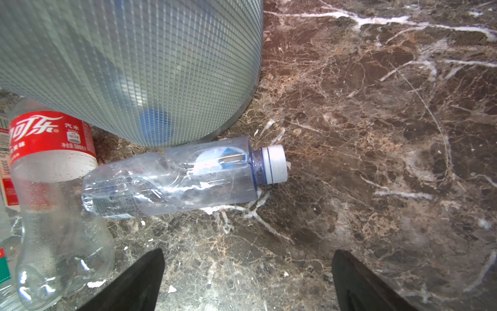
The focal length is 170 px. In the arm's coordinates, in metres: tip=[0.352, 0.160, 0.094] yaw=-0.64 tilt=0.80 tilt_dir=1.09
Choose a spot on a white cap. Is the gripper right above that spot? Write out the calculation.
White cap: pixel (273, 152)
Spot straight below the gripper: (258, 243)
Gap right in the picture ≈ 0.020 m
Gap up in the picture ≈ 0.069 m
Picture right, in the arm's axes = (cos(yaw), sin(yaw)) = (cos(-0.64), sin(-0.64)) = (0.802, -0.597)
Picture up, in the arm's axes = (-sin(yaw), cos(yaw)) = (0.597, 0.802)
Move = gap right × picture right + gap up × picture up = 0.020 × (0.802, -0.597) + 0.069 × (0.597, 0.802) = (0.057, 0.043) m
Goal = tip + move = (0.352, 0.160) + (0.057, 0.043) = (0.409, 0.203) m
Distance to move = √(0.057² + 0.043²) = 0.071 m
Lined up (within 0.02 m)? 0.071 ≥ 0.02, so no
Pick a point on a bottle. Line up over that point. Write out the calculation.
Bottle: pixel (211, 174)
Spot straight below the gripper: (258, 243)
Gap right in the picture ≈ -0.030 m
Gap up in the picture ≈ 0.052 m
Picture right, in the arm's axes = (cos(yaw), sin(yaw)) = (cos(-0.64), sin(-0.64)) = (0.802, -0.597)
Picture up, in the arm's axes = (-sin(yaw), cos(yaw)) = (0.597, 0.802)
Move = gap right × picture right + gap up × picture up = -0.030 × (0.802, -0.597) + 0.052 × (0.597, 0.802) = (0.007, 0.060) m
Goal = tip + move = (0.352, 0.160) + (0.007, 0.060) = (0.359, 0.220) m
Distance to move = √(0.007² + 0.060²) = 0.060 m
Already lined up (within 0.02 m)? 0.060 ≥ 0.02, so no
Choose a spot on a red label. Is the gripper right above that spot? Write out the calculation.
Red label: pixel (40, 131)
Spot straight below the gripper: (258, 243)
Gap right in the picture ≈ -0.201 m
Gap up in the picture ≈ 0.098 m
Picture right, in the arm's axes = (cos(yaw), sin(yaw)) = (cos(-0.64), sin(-0.64)) = (0.802, -0.597)
Picture up, in the arm's axes = (-sin(yaw), cos(yaw)) = (0.597, 0.802)
Move = gap right × picture right + gap up × picture up = -0.201 × (0.802, -0.597) + 0.098 × (0.597, 0.802) = (-0.103, 0.199) m
Goal = tip + move = (0.352, 0.160) + (-0.103, 0.199) = (0.249, 0.359) m
Distance to move = √((-0.103)² + 0.199²) = 0.224 m
Lined up (within 0.02 m)? 0.224 ≥ 0.02, so no
